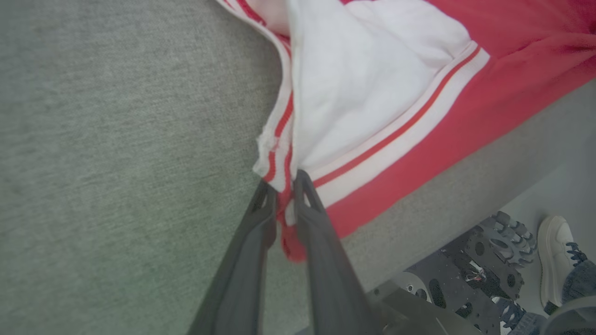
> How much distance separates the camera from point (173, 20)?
4.1 inches.
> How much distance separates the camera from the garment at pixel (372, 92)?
4.5 inches.
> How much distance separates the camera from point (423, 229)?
5.9 inches.
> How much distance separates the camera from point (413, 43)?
5.1 inches.
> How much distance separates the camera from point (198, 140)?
4.1 inches.
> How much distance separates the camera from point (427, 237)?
6.0 inches.
